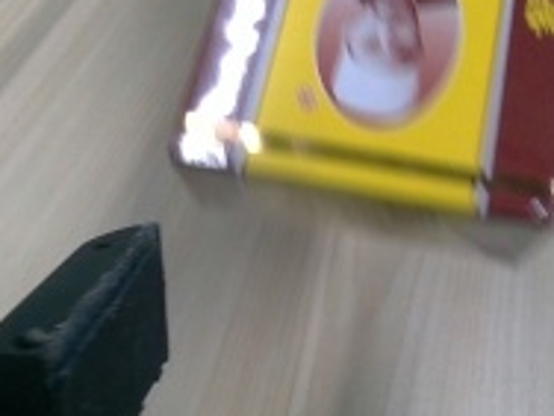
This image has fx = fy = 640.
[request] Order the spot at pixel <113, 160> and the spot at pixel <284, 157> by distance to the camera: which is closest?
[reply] spot at pixel <284, 157>
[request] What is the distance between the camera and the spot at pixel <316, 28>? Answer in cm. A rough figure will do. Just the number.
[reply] 11
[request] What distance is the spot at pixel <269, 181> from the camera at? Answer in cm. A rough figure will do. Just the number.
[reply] 11
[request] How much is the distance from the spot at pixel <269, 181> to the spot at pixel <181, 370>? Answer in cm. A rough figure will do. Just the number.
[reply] 8
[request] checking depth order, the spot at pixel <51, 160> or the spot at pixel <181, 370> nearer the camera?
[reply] spot at pixel <181, 370>
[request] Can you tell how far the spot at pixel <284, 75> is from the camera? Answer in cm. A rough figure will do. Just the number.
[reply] 11
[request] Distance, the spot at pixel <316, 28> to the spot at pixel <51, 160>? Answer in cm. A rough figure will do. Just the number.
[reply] 12
